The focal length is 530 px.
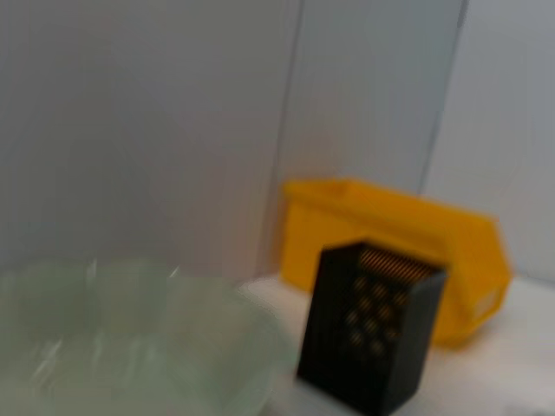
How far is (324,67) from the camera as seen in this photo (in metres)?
0.62

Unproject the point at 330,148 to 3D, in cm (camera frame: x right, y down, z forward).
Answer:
(7.5, -7.9, 67.1)

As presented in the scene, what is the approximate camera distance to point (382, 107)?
0.74m

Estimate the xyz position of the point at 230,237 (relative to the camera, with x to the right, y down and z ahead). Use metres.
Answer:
(-0.044, 0.029, 0.562)

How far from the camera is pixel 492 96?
32.30 inches

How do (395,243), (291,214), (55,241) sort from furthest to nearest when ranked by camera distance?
(291,214), (395,243), (55,241)

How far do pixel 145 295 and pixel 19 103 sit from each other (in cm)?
16.9

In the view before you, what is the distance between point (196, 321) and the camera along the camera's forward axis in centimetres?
41.0

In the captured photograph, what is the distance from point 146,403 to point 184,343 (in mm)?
61

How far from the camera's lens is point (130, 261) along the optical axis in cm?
45.3

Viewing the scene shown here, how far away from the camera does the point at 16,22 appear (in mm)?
348

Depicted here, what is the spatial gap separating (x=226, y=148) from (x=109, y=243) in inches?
5.93

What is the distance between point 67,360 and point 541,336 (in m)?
0.49

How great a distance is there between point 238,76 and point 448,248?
25.3cm

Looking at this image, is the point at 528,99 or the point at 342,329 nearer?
the point at 342,329

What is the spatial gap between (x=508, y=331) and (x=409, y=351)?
256 millimetres

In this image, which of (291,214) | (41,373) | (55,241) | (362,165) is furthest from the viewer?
(362,165)

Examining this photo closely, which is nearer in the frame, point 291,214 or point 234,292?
point 234,292

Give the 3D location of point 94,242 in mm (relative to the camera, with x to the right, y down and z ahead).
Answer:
(-145, 26, 435)

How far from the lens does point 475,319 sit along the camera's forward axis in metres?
0.51

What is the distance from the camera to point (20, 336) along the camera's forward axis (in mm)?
370

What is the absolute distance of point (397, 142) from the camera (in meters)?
0.81
